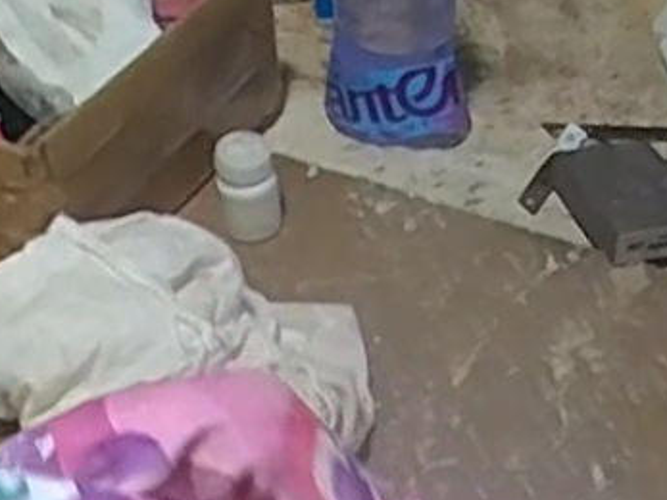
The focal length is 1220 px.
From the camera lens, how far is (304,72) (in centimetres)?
96.5

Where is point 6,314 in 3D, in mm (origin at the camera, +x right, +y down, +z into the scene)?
(-170, 34, 656)

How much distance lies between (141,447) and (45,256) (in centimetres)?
51.1

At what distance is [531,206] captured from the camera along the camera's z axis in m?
0.830

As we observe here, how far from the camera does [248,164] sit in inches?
30.20

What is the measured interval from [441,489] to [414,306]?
0.140 metres

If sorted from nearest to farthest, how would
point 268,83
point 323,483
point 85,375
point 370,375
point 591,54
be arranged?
1. point 323,483
2. point 85,375
3. point 370,375
4. point 268,83
5. point 591,54

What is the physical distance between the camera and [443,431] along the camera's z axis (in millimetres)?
666

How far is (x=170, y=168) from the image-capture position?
0.803 metres

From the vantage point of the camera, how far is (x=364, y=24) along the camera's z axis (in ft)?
2.697

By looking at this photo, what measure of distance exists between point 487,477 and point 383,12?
330 mm

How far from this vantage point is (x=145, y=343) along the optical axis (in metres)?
0.631

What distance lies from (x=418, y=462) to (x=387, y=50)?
0.305 metres

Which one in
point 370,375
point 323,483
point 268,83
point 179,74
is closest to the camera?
point 323,483

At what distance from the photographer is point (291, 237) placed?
0.805 meters

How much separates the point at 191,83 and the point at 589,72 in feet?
1.170

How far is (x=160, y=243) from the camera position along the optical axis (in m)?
0.674

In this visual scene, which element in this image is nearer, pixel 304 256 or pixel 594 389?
pixel 594 389

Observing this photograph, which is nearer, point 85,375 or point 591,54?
point 85,375

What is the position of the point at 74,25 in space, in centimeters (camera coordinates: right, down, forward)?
(-16.5, -14.4, 80.0)

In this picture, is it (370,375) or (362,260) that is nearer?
(370,375)

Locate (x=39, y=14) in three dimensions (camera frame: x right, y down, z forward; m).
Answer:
(-0.187, -0.151, 0.802)

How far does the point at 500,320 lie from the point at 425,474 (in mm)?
122
